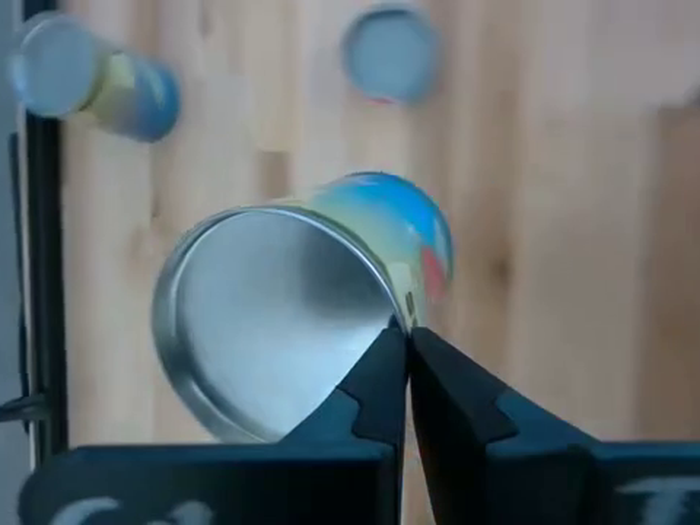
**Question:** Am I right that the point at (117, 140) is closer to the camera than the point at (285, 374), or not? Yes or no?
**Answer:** No

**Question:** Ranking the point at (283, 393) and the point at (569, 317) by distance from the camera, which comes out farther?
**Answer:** The point at (569, 317)

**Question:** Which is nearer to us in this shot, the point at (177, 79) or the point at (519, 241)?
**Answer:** The point at (519, 241)

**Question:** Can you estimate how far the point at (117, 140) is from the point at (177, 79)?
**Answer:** ~3.1 in

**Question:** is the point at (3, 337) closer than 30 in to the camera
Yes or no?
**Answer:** No

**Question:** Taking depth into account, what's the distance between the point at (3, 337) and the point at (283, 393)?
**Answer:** ~68.3 in

